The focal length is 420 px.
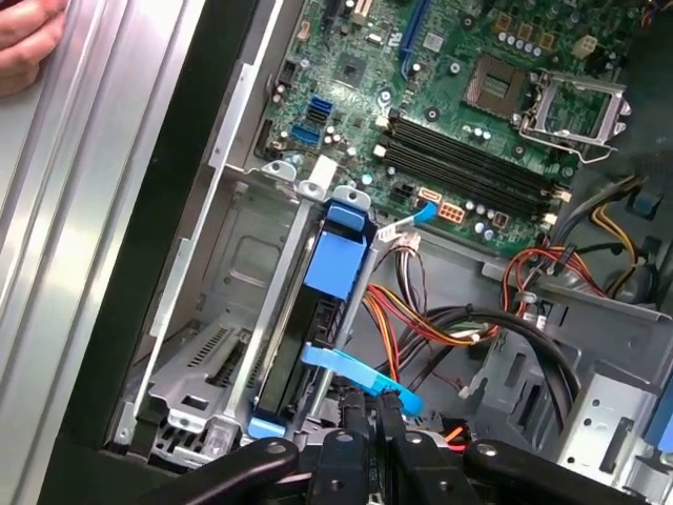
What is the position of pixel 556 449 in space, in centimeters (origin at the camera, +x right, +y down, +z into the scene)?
(10.8, 9.4, 20.1)

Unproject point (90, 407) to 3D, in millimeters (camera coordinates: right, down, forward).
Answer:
(-103, 63, 173)

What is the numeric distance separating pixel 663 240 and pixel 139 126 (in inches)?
17.66

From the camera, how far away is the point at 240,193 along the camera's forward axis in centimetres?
33.9

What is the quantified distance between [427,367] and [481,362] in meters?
0.05

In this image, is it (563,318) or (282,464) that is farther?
(563,318)

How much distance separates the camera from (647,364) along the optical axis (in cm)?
20.8

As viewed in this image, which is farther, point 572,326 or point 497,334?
point 497,334

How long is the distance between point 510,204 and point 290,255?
21.3 cm

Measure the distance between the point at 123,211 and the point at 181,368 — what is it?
0.17 m

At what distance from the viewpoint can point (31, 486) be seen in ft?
1.16

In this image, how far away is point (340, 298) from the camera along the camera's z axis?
194mm

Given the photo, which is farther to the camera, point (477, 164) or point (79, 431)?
point (477, 164)

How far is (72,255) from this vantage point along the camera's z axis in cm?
34.0

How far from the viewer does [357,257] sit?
0.19m

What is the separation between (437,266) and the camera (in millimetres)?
347

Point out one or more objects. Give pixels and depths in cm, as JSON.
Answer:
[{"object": "disk", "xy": [298, 328], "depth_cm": 19.6}]

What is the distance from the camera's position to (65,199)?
0.34m
